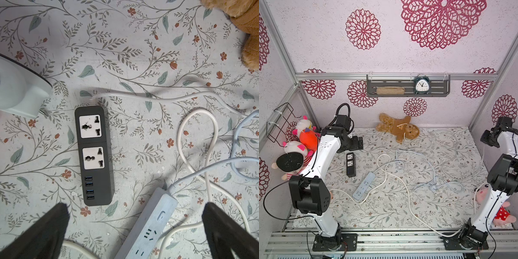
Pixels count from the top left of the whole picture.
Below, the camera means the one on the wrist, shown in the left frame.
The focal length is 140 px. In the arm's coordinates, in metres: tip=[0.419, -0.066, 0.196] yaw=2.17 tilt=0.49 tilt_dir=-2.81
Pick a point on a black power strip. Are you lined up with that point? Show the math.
Black power strip: pixel (94, 154)
Going straight down, the gripper lands at: (126, 156)
Offset right in the image: about -0.052 m
Offset up in the image: about 0.010 m
Image right, in the arm's axes = (cos(yaw), sin(yaw)) = (cos(2.17), sin(2.17)) = (-0.564, 0.826)
Image up, in the arm's axes = (-sin(yaw), cos(yaw)) = (-0.826, -0.564)
Move = offset right * image right + offset up * image up = -0.052 * (-0.564, 0.826) + 0.010 * (-0.826, -0.564) = (0.021, -0.049) m
Goal = tip + move = (0.419, -0.066) + (0.021, -0.049) = (0.440, -0.115) m
Length of the move = sqrt(0.021^2 + (-0.049)^2) = 0.053 m
Lined up (within 0.02 m)? 0.053 >= 0.02, so no
